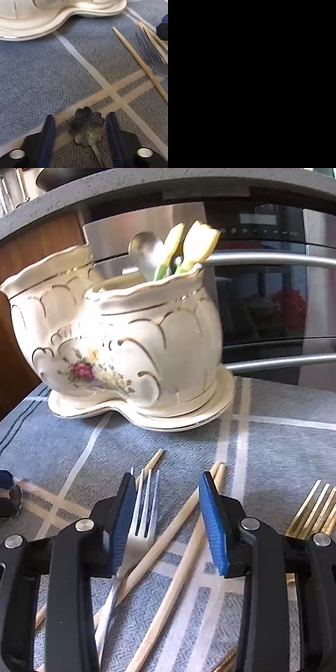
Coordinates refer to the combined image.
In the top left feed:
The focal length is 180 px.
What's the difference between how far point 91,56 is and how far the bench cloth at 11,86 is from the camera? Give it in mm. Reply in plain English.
The range offset of point 91,56 beyond the bench cloth at 11,86 is 36mm.
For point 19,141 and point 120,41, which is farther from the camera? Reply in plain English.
In terms of distance to the camera, between point 19,141 and point 120,41 the larger belongs to point 120,41.
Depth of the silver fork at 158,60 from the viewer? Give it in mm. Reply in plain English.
In camera coordinates, the silver fork at 158,60 has a depth of 196mm.
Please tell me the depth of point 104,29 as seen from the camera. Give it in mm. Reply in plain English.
Relative to the camera, point 104,29 sits at a depth of 209mm.
